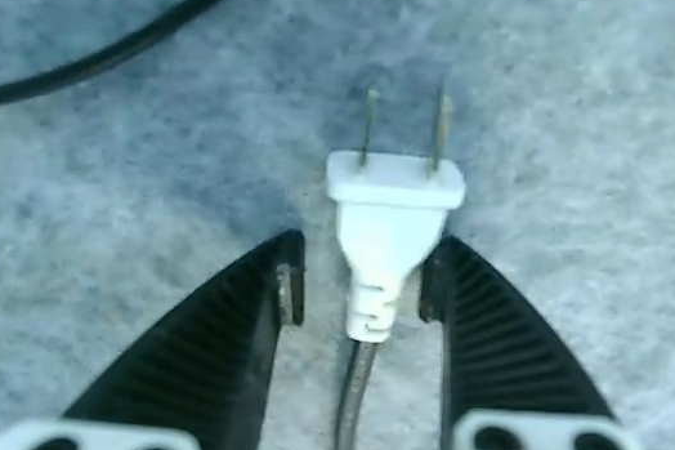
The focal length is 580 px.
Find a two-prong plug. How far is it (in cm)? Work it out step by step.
Position in the image: (389, 210)
Opposite edges: (337, 229), (447, 215)
Apparent size = √((447 - 337)² + (229 - 215)²) = 111 px
Real size ≈ 2.0 cm
Depth = focal length · real size / apparent size = 580 · 2.0 / 111 = 10.5 cm
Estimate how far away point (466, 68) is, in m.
0.100
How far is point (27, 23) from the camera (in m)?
0.098
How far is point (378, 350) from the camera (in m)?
0.131
